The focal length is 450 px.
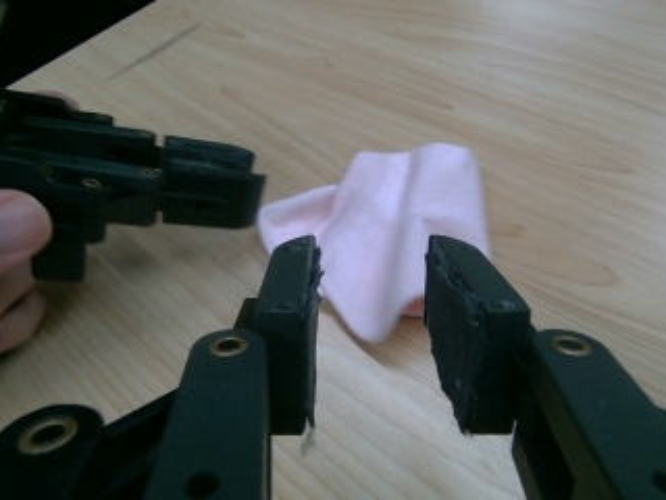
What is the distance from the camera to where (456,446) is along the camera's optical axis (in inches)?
6.18

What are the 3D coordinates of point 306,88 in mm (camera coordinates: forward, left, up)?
(295, 17, 105)

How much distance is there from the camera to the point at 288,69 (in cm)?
31.1

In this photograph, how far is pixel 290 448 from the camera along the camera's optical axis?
165 mm

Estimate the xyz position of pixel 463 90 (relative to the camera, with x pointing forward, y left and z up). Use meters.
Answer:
(0.271, -0.078, 0.096)

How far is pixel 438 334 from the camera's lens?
9.4 centimetres

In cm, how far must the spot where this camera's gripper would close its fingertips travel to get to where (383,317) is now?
6.4

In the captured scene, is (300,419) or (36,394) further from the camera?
(36,394)

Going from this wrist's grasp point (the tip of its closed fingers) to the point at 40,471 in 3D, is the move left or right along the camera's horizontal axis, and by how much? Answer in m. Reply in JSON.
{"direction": "left", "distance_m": 0.043}

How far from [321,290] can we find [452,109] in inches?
5.60

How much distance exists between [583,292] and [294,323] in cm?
15.4

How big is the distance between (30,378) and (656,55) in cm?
37.4

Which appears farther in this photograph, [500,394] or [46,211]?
[46,211]

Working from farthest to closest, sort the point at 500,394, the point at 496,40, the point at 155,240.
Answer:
the point at 496,40, the point at 155,240, the point at 500,394

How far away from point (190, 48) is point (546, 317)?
31.6cm

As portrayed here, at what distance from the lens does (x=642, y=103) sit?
0.243 meters

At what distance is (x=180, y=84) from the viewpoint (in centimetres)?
32.1

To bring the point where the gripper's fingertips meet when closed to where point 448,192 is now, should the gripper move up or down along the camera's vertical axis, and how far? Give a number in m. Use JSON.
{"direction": "up", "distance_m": 0.031}

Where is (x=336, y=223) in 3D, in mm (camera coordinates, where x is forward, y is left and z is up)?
(204, -2, 12)

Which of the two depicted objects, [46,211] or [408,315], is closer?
[46,211]

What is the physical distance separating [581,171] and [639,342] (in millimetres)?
91

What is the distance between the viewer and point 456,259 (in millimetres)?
91

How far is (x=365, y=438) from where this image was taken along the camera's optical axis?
16.3cm

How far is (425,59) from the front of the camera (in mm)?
295

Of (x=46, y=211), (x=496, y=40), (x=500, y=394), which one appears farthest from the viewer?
(x=496, y=40)

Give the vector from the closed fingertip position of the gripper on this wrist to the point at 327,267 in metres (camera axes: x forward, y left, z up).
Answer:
(0.081, 0.012, -0.001)

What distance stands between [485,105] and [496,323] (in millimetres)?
219
